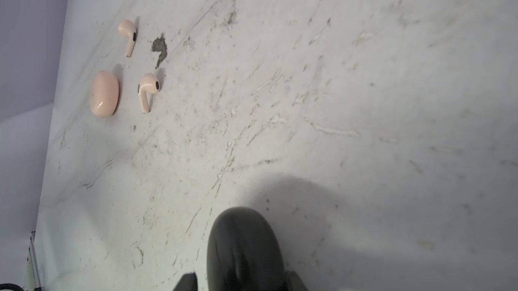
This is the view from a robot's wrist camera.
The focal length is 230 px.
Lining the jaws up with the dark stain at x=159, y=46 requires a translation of 7.0 cm left and 7.6 cm up.
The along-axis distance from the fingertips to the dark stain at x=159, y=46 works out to 15.9 cm.
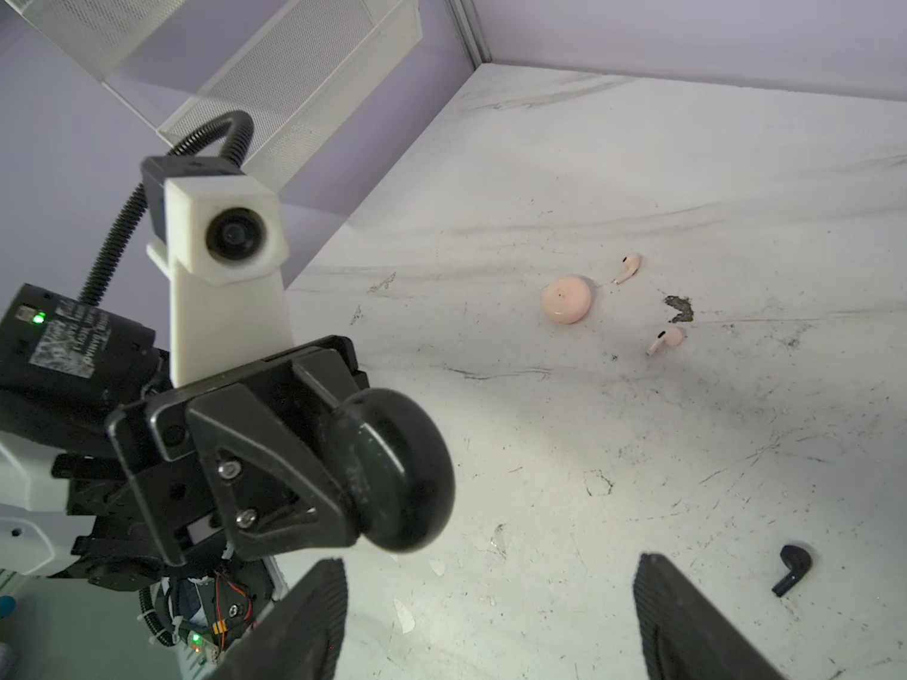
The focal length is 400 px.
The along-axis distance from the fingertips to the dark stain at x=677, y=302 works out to 29.4 cm.
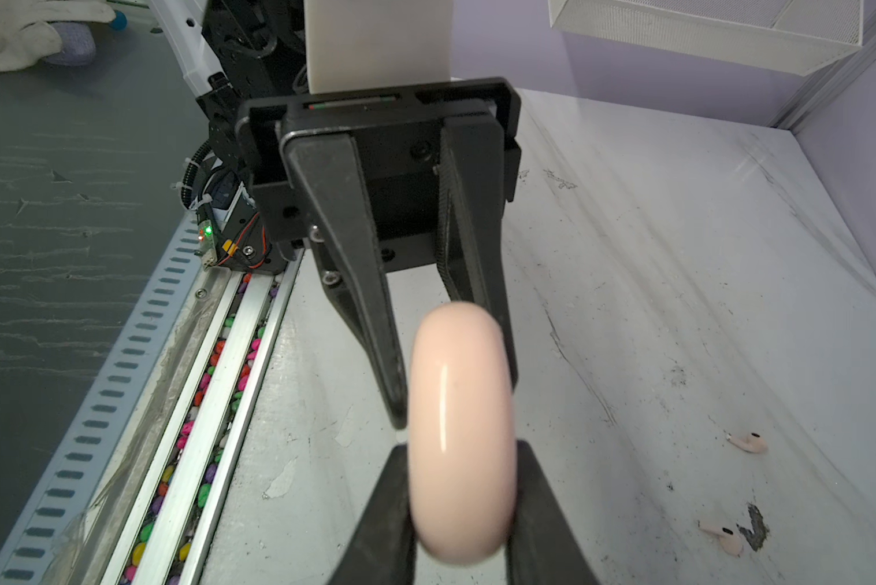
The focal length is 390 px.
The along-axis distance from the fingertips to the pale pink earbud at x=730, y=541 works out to 12.2 cm.
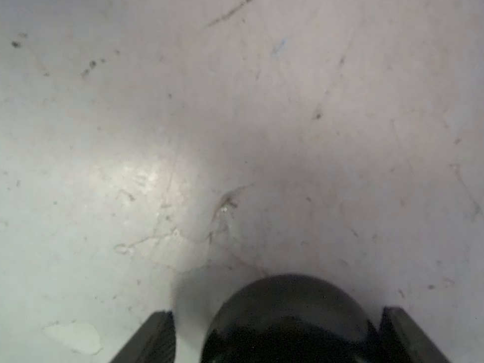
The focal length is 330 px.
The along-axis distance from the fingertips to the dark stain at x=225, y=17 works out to 2.5 cm.
